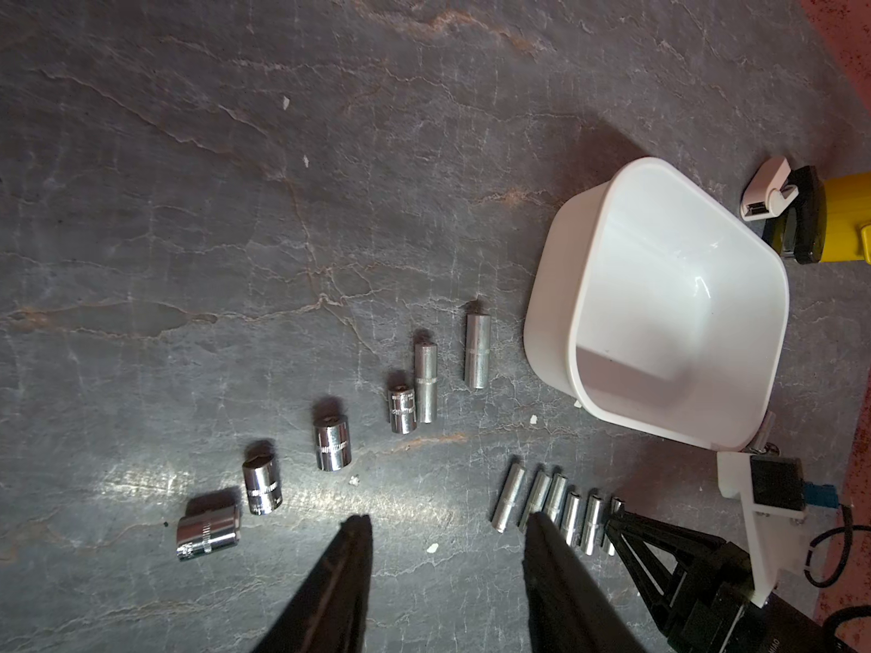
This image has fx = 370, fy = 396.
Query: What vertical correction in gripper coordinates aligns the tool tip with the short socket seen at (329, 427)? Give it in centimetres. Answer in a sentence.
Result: In gripper coordinates, the vertical correction needed to align with the short socket seen at (329, 427) is 5.5 centimetres down.
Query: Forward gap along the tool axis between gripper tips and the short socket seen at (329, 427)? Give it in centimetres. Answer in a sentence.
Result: In the gripper's forward direction, the gap from the tips to the short socket seen at (329, 427) measures 9.8 centimetres.
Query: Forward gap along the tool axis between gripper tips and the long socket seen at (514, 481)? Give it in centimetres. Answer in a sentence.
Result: In the gripper's forward direction, the gap from the tips to the long socket seen at (514, 481) measures 13.6 centimetres.
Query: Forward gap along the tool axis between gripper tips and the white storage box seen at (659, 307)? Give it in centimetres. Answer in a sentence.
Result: In the gripper's forward direction, the gap from the tips to the white storage box seen at (659, 307) measures 25.1 centimetres.
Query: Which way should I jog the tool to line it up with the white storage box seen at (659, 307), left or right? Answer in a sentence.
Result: In the photo, the white storage box seen at (659, 307) is found to the right of the gripper.
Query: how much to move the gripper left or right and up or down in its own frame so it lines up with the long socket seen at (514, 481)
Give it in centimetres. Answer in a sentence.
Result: The sideways and vertical offset from the gripper's axis to the long socket seen at (514, 481) is 5.1 centimetres to the right and 13.9 centimetres down.
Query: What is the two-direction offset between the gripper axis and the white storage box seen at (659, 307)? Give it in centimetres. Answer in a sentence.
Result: The alignment correction needed for the white storage box seen at (659, 307) in the tool frame is 20.0 centimetres to the right and 5.4 centimetres down.
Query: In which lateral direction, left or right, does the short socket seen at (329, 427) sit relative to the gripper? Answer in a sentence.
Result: The lateral correction needed for the short socket seen at (329, 427) is to the left.
